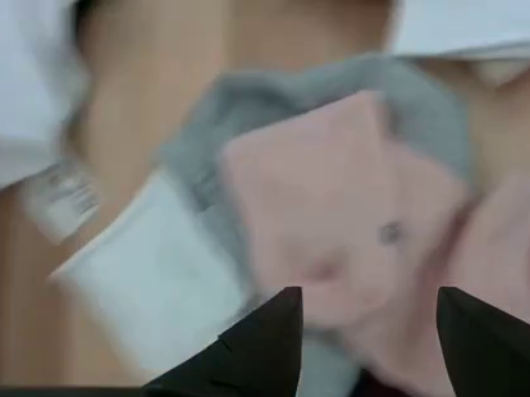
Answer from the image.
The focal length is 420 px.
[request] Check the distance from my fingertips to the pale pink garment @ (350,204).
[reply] 0.060 metres
